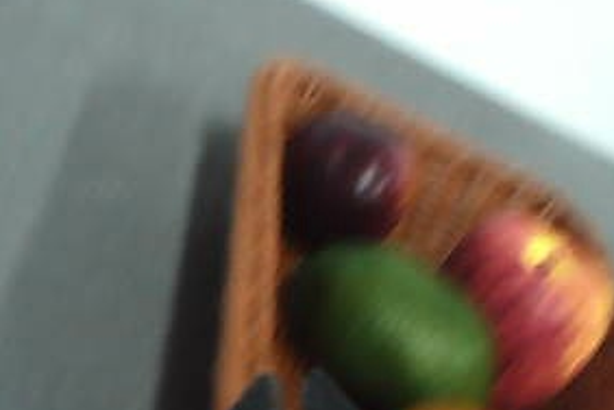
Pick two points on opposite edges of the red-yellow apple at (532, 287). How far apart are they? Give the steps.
Physical size ≈ 7.5 cm
Endpoints: (506, 211), (567, 384)
Apparent size = sqrt((567 - 506)^2 + (384 - 211)^2) = 183 px
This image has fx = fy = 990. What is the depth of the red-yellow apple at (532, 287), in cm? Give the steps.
Distance from the camera = focal length * physical size / apparent size = 990 * 7.5 / 183 = 40.6 cm
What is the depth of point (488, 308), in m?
0.39
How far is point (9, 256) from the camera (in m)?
0.36
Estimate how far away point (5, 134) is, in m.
0.41
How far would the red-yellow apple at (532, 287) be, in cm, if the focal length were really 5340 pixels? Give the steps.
Distance from the camera = focal length * physical size / apparent size = 5340 * 7.5 / 183 = 218.9 cm
